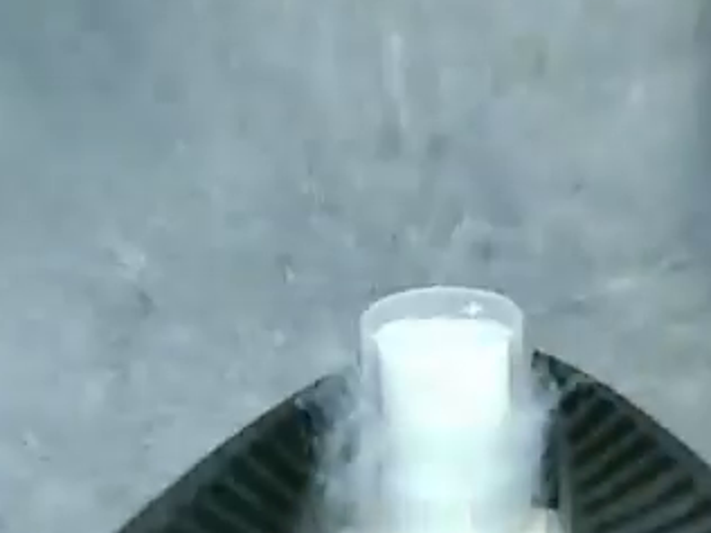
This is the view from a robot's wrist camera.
- Which of the spot at pixel (23, 448) and the spot at pixel (527, 426) is at the front, depth-wise?
= spot at pixel (527, 426)
- Quick one: depth of the spot at pixel (628, 311) in inches?
= 9.2
- Tell me how far into the scene the spot at pixel (556, 169) sits, measured from the camera. I need it in inches.
= 9.2
